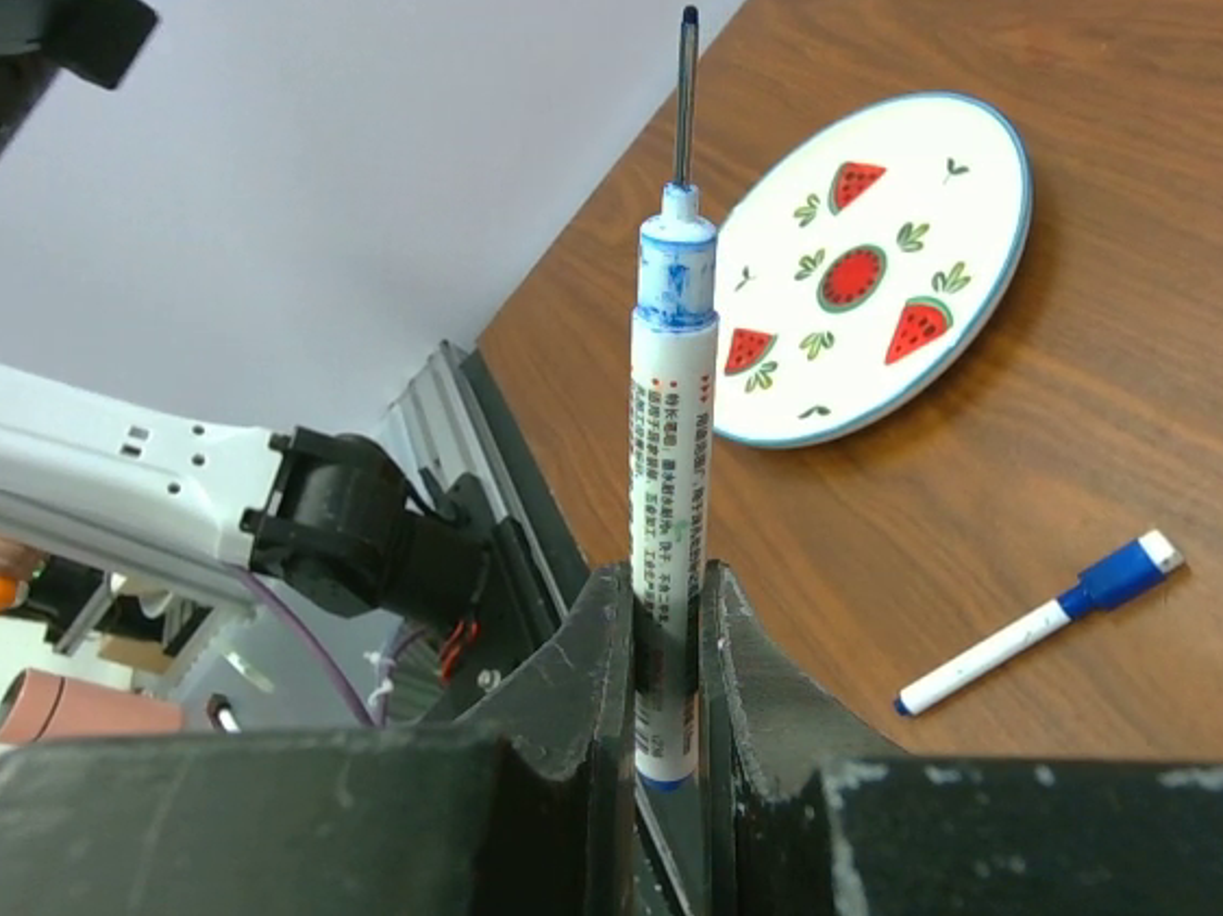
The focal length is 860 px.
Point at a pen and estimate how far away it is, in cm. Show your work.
Pixel: (1145, 560)
Edge pixels: (897, 711), (1171, 546)
Span in pixels = sqrt((1171 - 897)**2 + (711 - 546)**2) = 320 px
Physical span ~ 11.1 cm
Distance = focal length * physical span / span in pixels = 860 * 11.1 / 320 = 29.8 cm
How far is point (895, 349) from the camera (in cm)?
39.7
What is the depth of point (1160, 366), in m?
0.314
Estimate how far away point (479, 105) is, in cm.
66.9
